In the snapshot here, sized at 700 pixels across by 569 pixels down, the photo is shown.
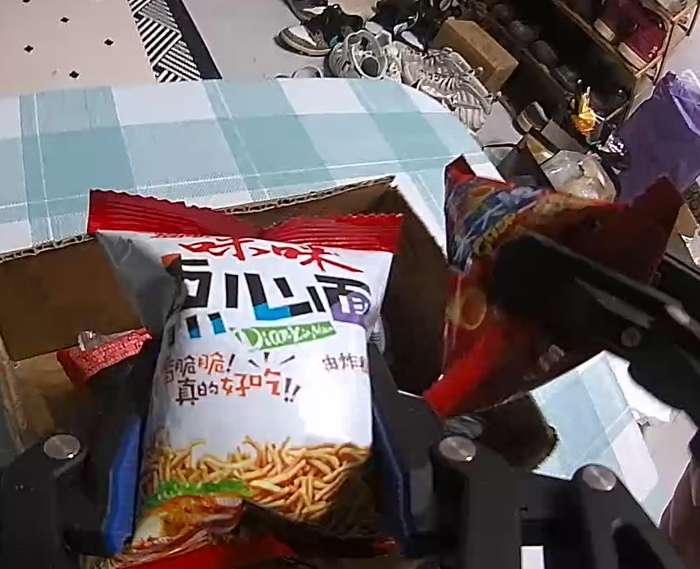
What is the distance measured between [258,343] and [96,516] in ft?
0.142

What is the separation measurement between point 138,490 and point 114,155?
364mm

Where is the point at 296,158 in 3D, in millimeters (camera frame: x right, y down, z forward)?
(-52, -126, 480)

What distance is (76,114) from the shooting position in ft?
1.200

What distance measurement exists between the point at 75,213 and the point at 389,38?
1627 mm

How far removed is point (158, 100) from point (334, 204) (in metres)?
0.261

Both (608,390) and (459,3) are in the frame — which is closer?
(608,390)

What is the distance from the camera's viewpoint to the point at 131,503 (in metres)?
0.073

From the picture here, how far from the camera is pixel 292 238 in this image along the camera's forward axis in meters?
0.118

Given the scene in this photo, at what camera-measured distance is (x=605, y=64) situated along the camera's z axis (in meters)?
1.676

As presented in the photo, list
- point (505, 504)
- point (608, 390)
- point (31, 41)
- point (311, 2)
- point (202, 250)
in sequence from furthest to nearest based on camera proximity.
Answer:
point (311, 2)
point (31, 41)
point (608, 390)
point (202, 250)
point (505, 504)

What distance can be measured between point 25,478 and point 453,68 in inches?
72.03

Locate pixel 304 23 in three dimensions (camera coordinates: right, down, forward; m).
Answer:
(-0.134, -0.906, 1.546)

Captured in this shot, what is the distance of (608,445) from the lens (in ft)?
1.498

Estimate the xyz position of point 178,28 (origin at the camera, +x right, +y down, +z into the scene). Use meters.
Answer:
(-0.532, -0.825, 1.364)

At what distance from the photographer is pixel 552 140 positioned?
1394mm

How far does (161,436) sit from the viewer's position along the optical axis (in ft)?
0.263

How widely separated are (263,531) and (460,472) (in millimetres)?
40

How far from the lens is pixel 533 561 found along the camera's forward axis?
0.359 m

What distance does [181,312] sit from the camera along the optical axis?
92mm

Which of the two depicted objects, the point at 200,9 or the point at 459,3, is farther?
the point at 459,3

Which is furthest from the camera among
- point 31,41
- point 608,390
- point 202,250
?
point 31,41
